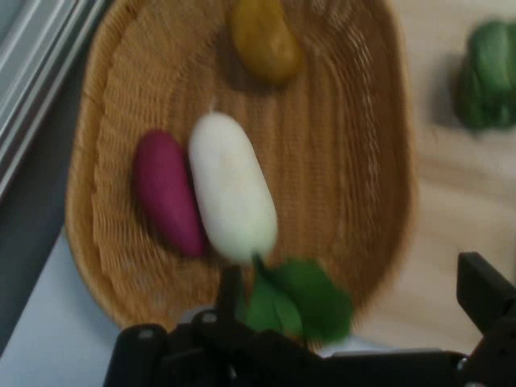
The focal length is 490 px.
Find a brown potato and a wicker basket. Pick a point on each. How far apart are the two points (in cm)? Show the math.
Brown potato: pixel (266, 43), depth ≈ 43.7 cm
Wicker basket: pixel (328, 135), depth ≈ 44.3 cm
Gap across the image ≈ 9.8 cm
Depth gap = 44.3 − 43.7 = 0.6 cm
Total distance = √(gap across the image² + depth gap²) = √(9.8² + 0.6²) = 9.8 cm
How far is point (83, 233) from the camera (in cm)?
37.9
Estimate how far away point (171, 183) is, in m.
0.392
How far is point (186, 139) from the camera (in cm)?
45.1
